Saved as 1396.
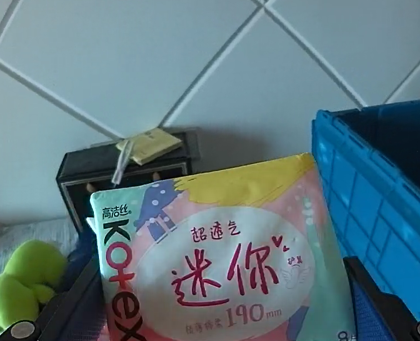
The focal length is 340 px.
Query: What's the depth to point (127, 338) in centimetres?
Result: 9.1 cm
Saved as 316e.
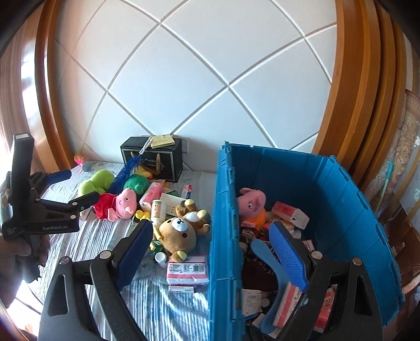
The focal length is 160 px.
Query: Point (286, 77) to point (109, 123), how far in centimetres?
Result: 90.8 cm
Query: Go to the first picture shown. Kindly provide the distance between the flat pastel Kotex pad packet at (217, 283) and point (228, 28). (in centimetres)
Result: 66.3 cm
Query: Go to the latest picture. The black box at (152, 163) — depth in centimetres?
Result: 69.8 cm
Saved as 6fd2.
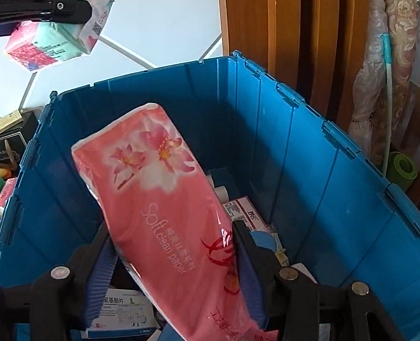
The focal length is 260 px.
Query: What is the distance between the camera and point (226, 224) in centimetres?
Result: 12.0 cm
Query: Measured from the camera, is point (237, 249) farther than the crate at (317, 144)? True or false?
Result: False
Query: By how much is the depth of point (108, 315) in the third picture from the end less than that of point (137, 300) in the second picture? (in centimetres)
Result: 25.2 cm
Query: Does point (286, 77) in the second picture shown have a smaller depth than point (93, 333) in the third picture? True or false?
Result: False
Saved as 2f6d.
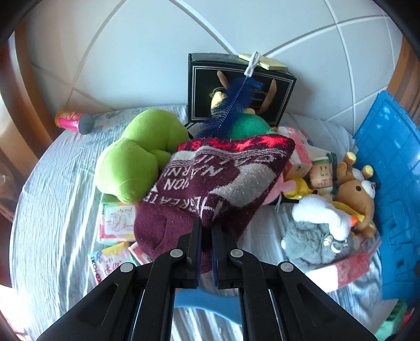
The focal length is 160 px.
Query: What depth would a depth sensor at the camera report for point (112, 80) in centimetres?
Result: 38.8 cm
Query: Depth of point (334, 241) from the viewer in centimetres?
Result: 19.6 cm
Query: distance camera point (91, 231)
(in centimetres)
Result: 24.6 cm
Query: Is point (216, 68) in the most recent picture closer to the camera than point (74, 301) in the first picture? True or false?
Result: False
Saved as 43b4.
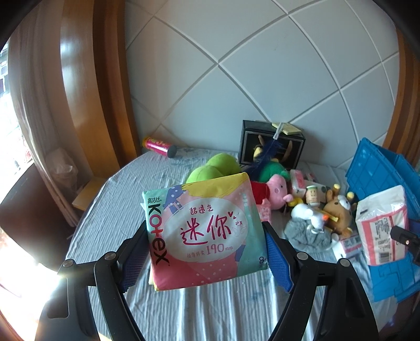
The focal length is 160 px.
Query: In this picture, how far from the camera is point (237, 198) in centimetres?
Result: 10.5 cm
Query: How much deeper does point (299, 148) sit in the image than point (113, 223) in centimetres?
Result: 13.8 cm
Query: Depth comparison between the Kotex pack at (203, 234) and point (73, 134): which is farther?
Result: Point (73, 134)
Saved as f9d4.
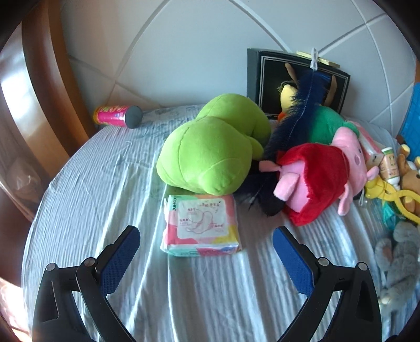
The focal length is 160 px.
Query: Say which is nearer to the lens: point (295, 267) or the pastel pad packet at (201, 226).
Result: Point (295, 267)
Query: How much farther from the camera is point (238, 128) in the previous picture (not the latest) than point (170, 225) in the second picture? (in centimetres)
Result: 30.8 cm
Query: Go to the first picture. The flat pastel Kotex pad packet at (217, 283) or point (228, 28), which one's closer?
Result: The flat pastel Kotex pad packet at (217, 283)
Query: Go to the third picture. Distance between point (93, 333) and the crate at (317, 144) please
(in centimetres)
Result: 38.3 cm
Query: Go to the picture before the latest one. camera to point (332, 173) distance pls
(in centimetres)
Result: 69.1 cm
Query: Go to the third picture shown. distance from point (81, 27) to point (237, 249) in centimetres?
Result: 17.7 cm
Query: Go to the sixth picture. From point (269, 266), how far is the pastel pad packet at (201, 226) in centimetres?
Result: 10.4 cm
